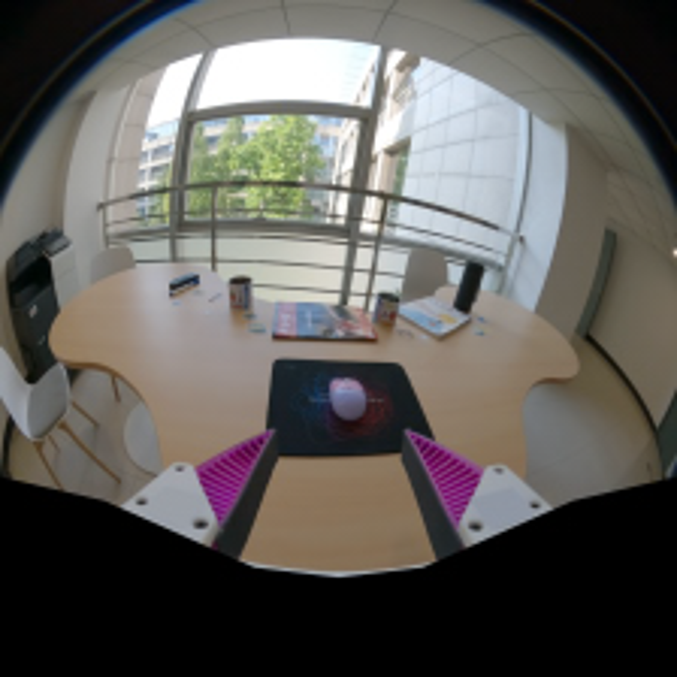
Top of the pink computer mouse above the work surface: 4.0 cm.
